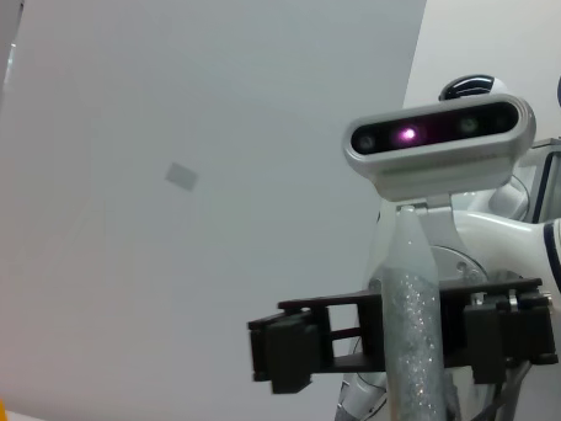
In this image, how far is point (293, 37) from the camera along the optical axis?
2.463ft

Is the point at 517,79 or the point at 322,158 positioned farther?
the point at 517,79

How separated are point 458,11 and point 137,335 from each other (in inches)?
73.38

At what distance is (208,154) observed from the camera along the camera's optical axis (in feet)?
2.47

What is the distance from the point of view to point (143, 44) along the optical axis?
749mm

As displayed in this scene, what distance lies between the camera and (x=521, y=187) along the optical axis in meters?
2.01

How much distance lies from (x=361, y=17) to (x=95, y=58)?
0.27 metres

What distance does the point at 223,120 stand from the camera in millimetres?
753

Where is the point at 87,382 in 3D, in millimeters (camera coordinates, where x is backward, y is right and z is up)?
(-764, -196, -174)

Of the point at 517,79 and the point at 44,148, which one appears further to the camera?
the point at 517,79

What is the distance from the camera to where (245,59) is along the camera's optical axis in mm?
751

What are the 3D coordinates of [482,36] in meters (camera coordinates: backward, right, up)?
(-2.332, 0.620, 0.537)

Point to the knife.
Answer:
(409, 400)

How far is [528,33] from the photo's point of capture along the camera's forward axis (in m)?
2.32

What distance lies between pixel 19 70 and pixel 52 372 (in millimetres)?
309

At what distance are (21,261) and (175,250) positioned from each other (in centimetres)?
15.7

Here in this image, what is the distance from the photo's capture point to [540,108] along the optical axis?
7.674 ft
